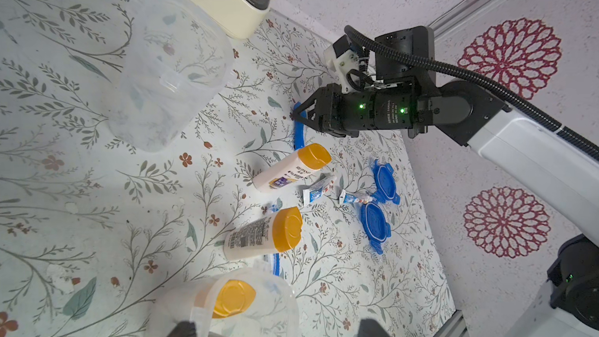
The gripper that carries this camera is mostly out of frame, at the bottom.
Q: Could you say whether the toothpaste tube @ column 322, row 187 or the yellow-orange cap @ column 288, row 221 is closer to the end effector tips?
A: The yellow-orange cap
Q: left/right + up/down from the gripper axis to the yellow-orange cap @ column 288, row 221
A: Right 0.3 cm, then down 5.6 cm
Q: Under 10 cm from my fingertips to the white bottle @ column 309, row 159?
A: No
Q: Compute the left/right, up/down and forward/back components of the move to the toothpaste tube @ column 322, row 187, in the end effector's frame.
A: Right 6.5 cm, then down 12.2 cm, then forward 34.2 cm
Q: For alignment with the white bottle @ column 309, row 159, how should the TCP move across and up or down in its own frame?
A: Right 2.9 cm, then down 2.9 cm
